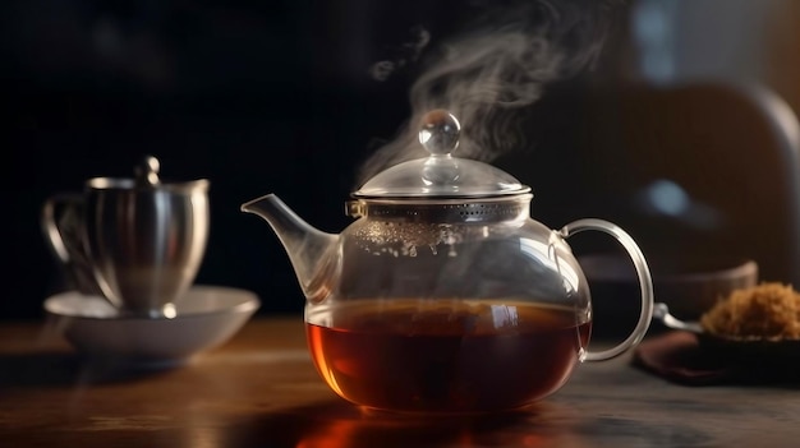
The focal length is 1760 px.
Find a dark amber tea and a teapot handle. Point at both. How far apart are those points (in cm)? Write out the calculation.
Dark amber tea: at (445, 351), depth: about 83.6 cm
Teapot handle: at (639, 272), depth: about 87.9 cm
Offset in the image plane: about 10.4 cm
Depth offset = 87.9 - 83.6 = 4.3 cm
Distance = sqrt(offset in the image plane^2 + depth offset^2) = sqrt(10.4^2 + 4.3^2) = 11.3 cm
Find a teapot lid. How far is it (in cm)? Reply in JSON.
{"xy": [441, 170], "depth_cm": 88.0}
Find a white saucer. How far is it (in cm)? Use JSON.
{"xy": [150, 333], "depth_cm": 98.5}
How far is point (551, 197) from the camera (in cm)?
129.5
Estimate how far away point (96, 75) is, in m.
1.27
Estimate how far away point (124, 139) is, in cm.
128.1
